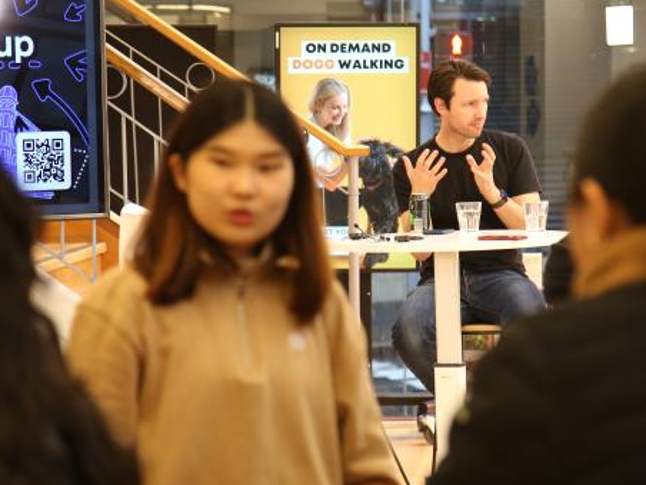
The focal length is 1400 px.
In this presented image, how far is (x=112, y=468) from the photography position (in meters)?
1.36

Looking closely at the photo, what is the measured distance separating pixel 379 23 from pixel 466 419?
22.8 ft

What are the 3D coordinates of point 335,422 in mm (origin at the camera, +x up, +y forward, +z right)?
(-259, 2004, 17)

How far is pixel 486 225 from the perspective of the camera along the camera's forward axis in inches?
234

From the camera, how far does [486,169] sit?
19.2 feet

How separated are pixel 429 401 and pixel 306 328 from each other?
5.12 m

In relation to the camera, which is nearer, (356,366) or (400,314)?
(356,366)

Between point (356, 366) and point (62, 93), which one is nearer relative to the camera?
point (356, 366)

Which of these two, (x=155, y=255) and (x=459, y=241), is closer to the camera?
(x=155, y=255)

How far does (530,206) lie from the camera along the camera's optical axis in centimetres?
569

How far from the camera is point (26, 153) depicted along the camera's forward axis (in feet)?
14.3

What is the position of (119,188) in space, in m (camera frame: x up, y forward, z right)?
(0.30, 7.75, -1.13)

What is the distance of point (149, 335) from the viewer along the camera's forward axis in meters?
1.93

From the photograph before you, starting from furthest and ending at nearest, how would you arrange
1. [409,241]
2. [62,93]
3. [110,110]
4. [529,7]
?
1. [529,7]
2. [110,110]
3. [409,241]
4. [62,93]

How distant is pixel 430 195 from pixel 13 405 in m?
4.67

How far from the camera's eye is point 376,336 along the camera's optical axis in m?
8.92

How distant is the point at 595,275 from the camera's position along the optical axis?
1334 millimetres

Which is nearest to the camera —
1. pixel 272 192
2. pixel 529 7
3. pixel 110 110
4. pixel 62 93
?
pixel 272 192

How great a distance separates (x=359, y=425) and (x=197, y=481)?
0.26 meters

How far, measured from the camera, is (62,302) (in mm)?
3744

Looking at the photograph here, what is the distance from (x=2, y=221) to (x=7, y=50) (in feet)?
10.2

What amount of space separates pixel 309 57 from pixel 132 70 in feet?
7.39

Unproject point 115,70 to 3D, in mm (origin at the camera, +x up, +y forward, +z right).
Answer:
(938, 7660, -1138)
